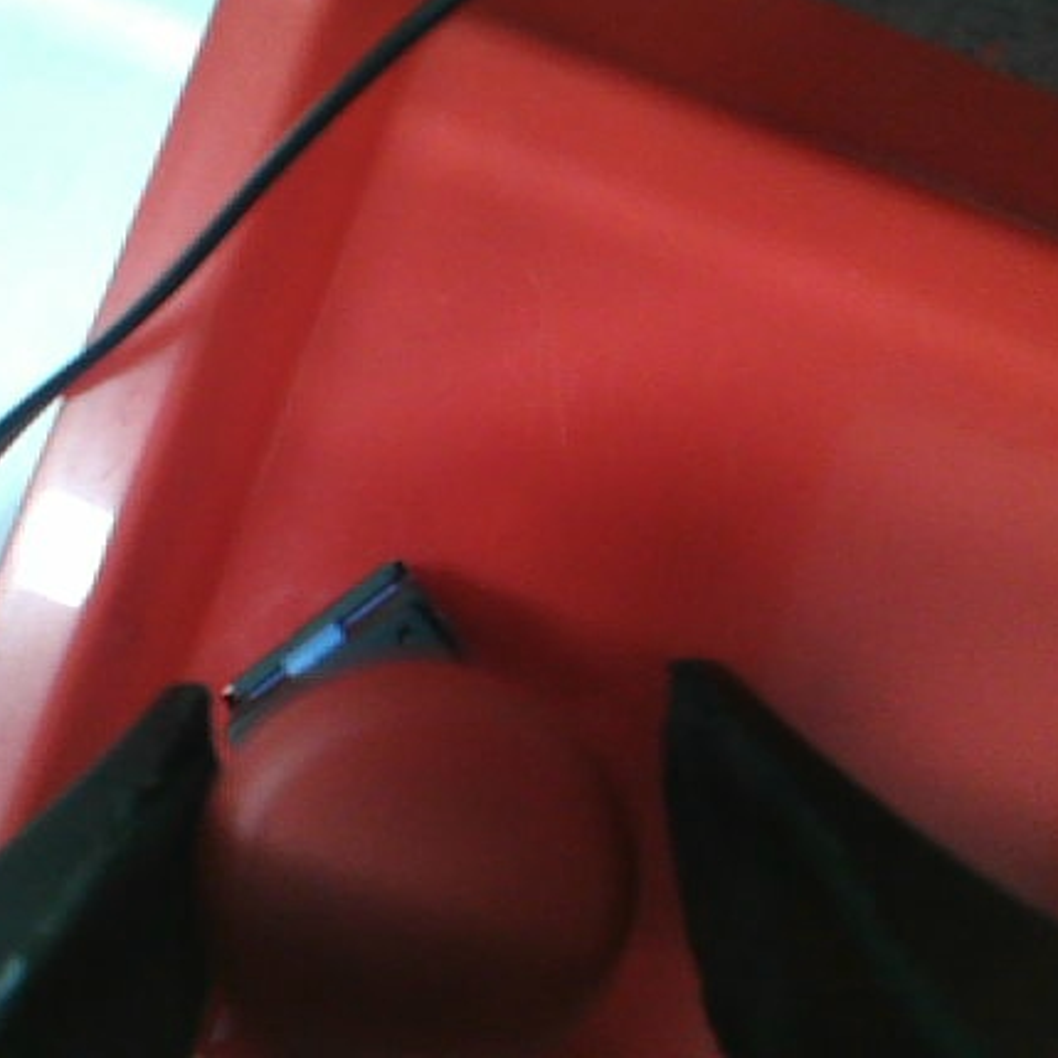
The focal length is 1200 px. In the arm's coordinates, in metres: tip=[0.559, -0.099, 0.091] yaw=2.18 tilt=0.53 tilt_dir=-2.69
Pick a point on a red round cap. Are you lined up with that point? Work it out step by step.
Red round cap: pixel (418, 879)
Spot straight below the gripper: (456, 768)
Gap right in the picture ≈ -0.005 m
Gap up in the picture ≈ -0.007 m
Picture right, in the arm's axes = (cos(yaw), sin(yaw)) = (cos(2.18), sin(2.18)) = (-0.572, 0.820)
Picture up, in the arm's axes = (-sin(yaw), cos(yaw)) = (-0.820, -0.572)
Move = gap right · picture right + gap up · picture up = -0.005 · (-0.572, 0.820) + (-0.007) · (-0.820, -0.572) = (0.009, 0.000) m
Goal = tip + move = (0.559, -0.099) + (0.009, 0.000) = (0.568, -0.099) m
Length of the move = √(0.009² + 0.000²) = 0.009 m
Lined up (within 0.02 m)? 0.009 < 0.02, so yes
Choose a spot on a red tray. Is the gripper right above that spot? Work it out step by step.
Red tray: pixel (706, 319)
Spot straight below the gripper: (456, 768)
Gap right in the picture ≈ 0.045 m
Gap up in the picture ≈ 0.060 m
Picture right, in the arm's axes = (cos(yaw), sin(yaw)) = (cos(2.18), sin(2.18)) = (-0.572, 0.820)
Picture up, in the arm's axes = (-sin(yaw), cos(yaw)) = (-0.820, -0.572)
Move = gap right · picture right + gap up · picture up = 0.045 · (-0.572, 0.820) + 0.060 · (-0.820, -0.572) = (-0.075, 0.003) m
Goal = tip + move = (0.559, -0.099) + (-0.075, 0.003) = (0.484, -0.096) m
Length of the move = √((-0.075)² + 0.003²) = 0.075 m
Lined up (within 0.02 m)? 0.075 ≥ 0.02, so no
